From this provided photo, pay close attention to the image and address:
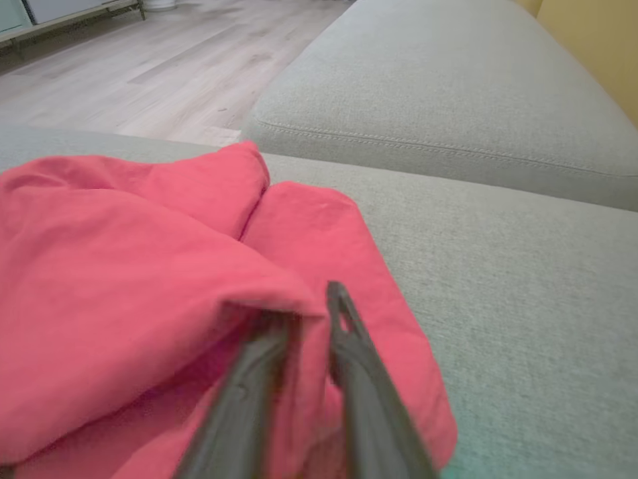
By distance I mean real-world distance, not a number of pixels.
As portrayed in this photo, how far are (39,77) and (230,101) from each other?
1.06 meters

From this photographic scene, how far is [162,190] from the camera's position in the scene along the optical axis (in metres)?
0.20

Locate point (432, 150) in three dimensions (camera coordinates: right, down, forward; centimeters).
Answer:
(13.4, -10.5, 40.5)

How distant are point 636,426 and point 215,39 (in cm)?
242.4

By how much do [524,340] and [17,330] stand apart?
224 millimetres

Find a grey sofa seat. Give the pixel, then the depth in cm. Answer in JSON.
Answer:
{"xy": [451, 97], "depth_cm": 44.6}

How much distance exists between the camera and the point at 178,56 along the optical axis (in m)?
1.77

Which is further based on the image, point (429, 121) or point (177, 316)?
point (429, 121)

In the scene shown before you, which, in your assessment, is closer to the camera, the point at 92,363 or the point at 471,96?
the point at 92,363

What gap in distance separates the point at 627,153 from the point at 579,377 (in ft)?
1.27

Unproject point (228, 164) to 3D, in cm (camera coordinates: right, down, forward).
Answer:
(-5.5, -4.5, 20.2)

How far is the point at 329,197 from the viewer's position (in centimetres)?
19.2

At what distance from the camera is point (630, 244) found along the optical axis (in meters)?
0.23

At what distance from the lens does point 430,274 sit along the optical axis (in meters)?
0.19

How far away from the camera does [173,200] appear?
18.8cm

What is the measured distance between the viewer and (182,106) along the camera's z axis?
130.9cm

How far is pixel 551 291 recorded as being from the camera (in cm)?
18.4
